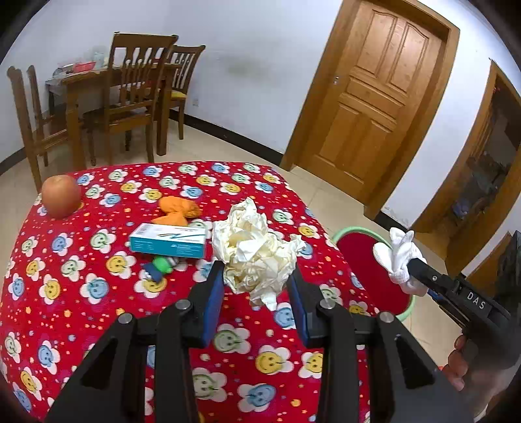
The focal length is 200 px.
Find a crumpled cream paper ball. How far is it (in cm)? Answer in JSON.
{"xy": [254, 251], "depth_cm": 9.7}
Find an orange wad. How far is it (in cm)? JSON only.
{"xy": [177, 208], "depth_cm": 26.6}
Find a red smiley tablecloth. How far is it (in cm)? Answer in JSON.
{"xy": [98, 293], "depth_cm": 15.9}
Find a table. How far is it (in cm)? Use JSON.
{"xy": [183, 309], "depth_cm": 7.0}
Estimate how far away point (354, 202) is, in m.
1.722
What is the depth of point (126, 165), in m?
0.338
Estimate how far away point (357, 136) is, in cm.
150.6
